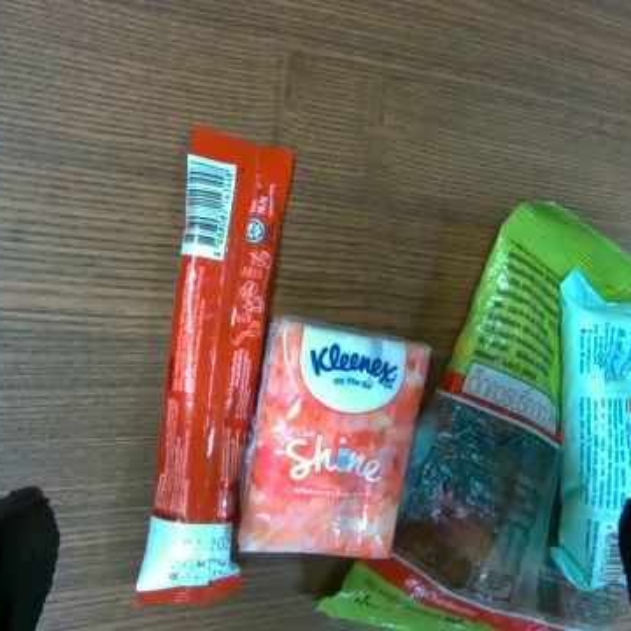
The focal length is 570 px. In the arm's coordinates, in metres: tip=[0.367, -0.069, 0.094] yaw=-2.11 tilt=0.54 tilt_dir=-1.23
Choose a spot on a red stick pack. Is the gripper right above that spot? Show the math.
Red stick pack: at (241, 172)
Spot straight below the gripper: (234, 406)
Error right in the image ≈ 0.003 m
Error up in the image ≈ 0.076 m
Image right, in the arm's axes = (cos(yaw), sin(yaw)) = (cos(-2.11), sin(-2.11)) = (-0.513, -0.858)
Image up, in the arm's axes = (-sin(yaw), cos(yaw)) = (0.858, -0.513)
Move = error right * image right + error up * image up = 0.003 * (-0.513, -0.858) + 0.076 * (0.858, -0.513) = (0.064, -0.042) m
Goal = tip + move = (0.367, -0.069) + (0.064, -0.042) = (0.431, -0.111) m
Distance to move = sqrt(0.064^2 + (-0.042)^2) = 0.077 m
Lined up (within 0.02 m)? 0.077 >= 0.02, so no
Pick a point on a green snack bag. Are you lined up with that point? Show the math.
Green snack bag: at (470, 575)
Spot straight below the gripper: (234, 406)
Error right in the image ≈ 0.083 m
Error up in the image ≈ -0.065 m
Image right, in the arm's axes = (cos(yaw), sin(yaw)) = (cos(-2.11), sin(-2.11)) = (-0.513, -0.858)
Image up, in the arm's axes = (-sin(yaw), cos(yaw)) = (0.858, -0.513)
Move = error right * image right + error up * image up = 0.083 * (-0.513, -0.858) + (-0.065) * (0.858, -0.513) = (-0.098, -0.038) m
Goal = tip + move = (0.367, -0.069) + (-0.098, -0.038) = (0.269, -0.107) m
Distance to move = sqrt((-0.098)^2 + (-0.038)^2) = 0.105 m
Lined up (within 0.02 m)? 0.105 >= 0.02, so no
